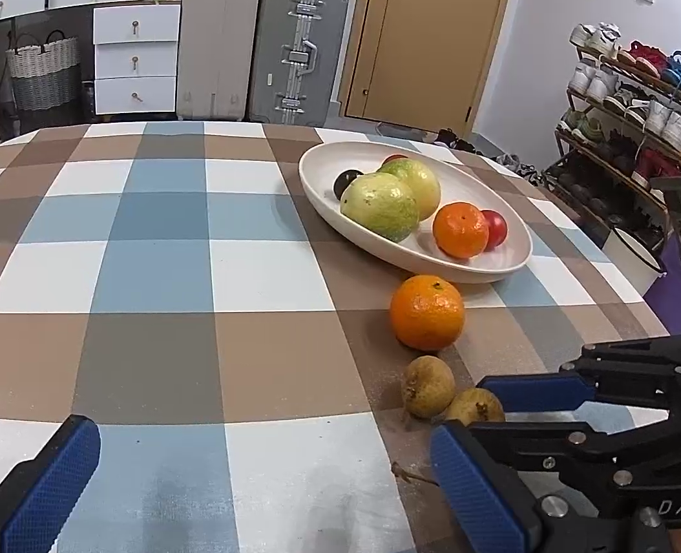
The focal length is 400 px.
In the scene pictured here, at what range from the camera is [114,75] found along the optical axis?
125.3cm

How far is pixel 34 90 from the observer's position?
1.129 metres

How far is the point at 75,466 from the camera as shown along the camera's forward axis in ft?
0.251

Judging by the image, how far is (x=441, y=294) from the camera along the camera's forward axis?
0.640ft

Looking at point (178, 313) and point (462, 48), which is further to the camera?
point (462, 48)

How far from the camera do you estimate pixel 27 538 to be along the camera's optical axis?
48 mm

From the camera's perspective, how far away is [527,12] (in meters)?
1.820

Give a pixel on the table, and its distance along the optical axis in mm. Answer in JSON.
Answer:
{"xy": [145, 300], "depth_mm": 185}

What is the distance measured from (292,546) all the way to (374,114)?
2.383 metres

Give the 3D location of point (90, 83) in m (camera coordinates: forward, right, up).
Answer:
(1.294, -1.004, 0.854)

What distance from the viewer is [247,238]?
248 millimetres

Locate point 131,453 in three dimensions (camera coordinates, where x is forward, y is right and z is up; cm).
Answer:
(12.4, -7.7, -6.7)

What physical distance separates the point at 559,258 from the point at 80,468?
41.1 centimetres

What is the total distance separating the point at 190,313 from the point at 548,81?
2.340 meters

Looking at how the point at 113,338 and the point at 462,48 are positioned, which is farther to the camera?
the point at 462,48

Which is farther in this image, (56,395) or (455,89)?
(455,89)

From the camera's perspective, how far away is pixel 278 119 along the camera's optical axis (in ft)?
5.184

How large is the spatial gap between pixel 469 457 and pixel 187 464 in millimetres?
101
